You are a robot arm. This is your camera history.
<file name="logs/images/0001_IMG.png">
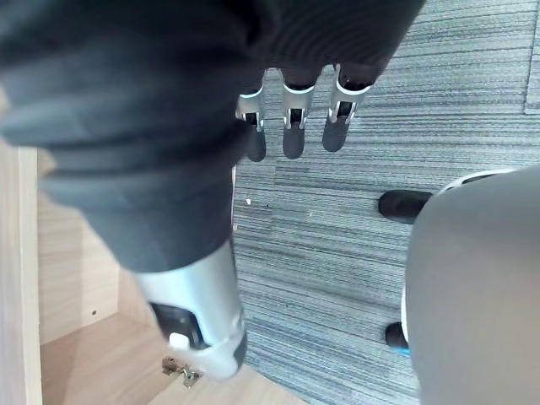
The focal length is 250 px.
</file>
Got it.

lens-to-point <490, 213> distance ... 12 cm
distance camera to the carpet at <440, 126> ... 51 cm
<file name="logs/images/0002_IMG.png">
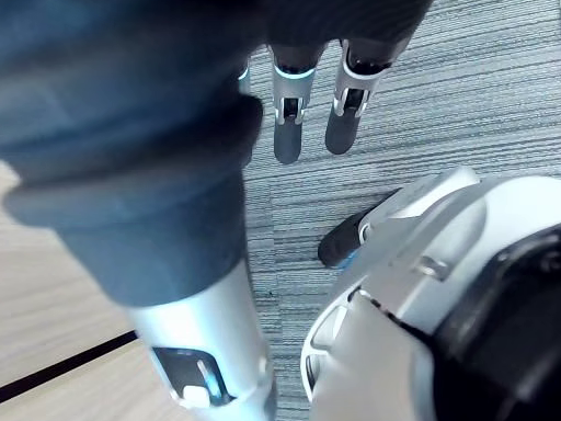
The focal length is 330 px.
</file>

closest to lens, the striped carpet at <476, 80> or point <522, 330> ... point <522, 330>
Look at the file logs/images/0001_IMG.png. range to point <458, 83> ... 49 cm
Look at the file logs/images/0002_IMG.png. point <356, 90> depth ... 14 cm
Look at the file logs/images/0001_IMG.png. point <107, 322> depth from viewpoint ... 75 cm
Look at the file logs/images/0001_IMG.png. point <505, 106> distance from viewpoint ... 46 cm
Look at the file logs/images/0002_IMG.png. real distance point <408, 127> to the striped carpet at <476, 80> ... 12 cm
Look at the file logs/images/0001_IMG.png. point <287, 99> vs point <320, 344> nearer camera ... point <287, 99>
